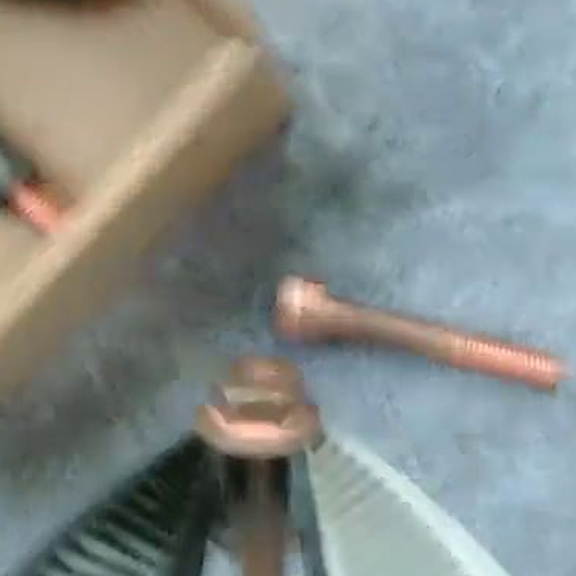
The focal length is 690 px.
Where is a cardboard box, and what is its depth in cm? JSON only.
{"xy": [140, 96], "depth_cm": 20.3}
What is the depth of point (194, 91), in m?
0.147
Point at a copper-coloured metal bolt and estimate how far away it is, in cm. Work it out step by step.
Position in the image: (311, 314)
Edge pixels: (276, 304), (567, 371)
Size in the image = sqrt((567 - 276)^2 + (371 - 304)^2) = 299 px
Real size: about 8.2 cm
Depth = focal length * real size / size in the image = 690 * 8.2 / 299 = 18.9 cm
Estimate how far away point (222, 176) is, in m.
0.195
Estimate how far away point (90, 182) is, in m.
0.207
